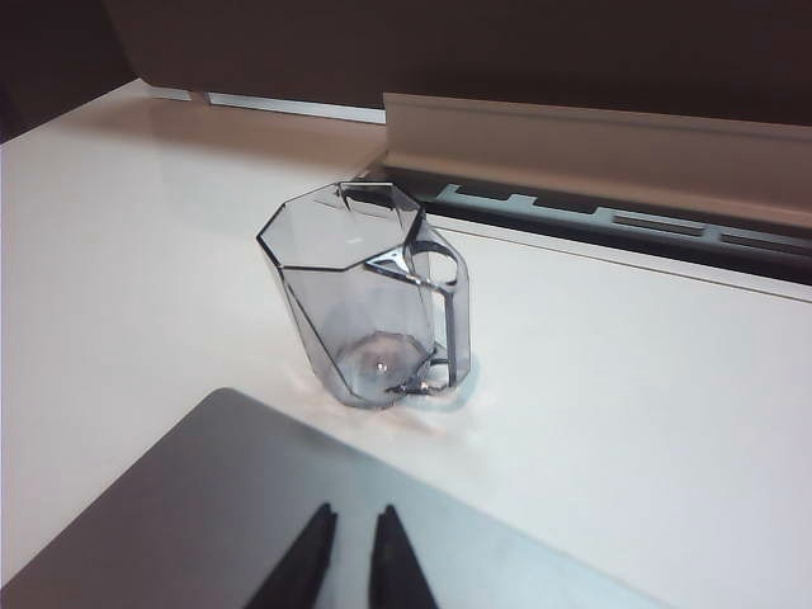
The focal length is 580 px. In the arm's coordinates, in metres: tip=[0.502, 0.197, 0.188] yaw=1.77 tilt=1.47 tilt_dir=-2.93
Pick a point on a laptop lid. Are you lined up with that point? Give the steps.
Laptop lid: pixel (255, 506)
Where the gripper would land if lowered straight down: below the picture
Error right in the picture ≈ -0.078 m
Error up in the picture ≈ 0.095 m
Picture right, in the arm's axes = (cos(yaw), sin(yaw)) = (cos(1.77), sin(1.77)) = (-0.198, 0.980)
Picture up, in the arm's axes = (-sin(yaw), cos(yaw)) = (-0.980, -0.198)
Move = error right × picture right + error up × picture up = -0.078 × (-0.198, 0.980) + 0.095 × (-0.980, -0.198) = (-0.078, -0.095) m
New position = tip + move = (0.502, 0.197) + (-0.078, -0.095) = (0.424, 0.102) m
Length of the move = √((-0.078)² + (-0.095)²) = 0.123 m
Lined up (within 0.02 m)? 0.123 ≥ 0.02, so no
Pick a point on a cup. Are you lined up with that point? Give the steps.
Cup: pixel (368, 297)
Where the gripper would land if lowered straight down: below the picture
Error right in the picture ≈ -0.021 m
Error up in the picture ≈ 0.153 m
Picture right, in the arm's axes = (cos(yaw), sin(yaw)) = (cos(1.77), sin(1.77)) = (-0.198, 0.980)
Picture up, in the arm's axes = (-sin(yaw), cos(yaw)) = (-0.980, -0.198)
Move = error right × picture right + error up × picture up = -0.021 × (-0.198, 0.980) + 0.153 × (-0.980, -0.198) = (-0.146, -0.051) m
New position = tip + move = (0.502, 0.197) + (-0.146, -0.051) = (0.356, 0.146) m
Length of the move = √((-0.146)² + (-0.051)²) = 0.155 m
Lined up (within 0.02 m)? 0.155 ≥ 0.02, so no
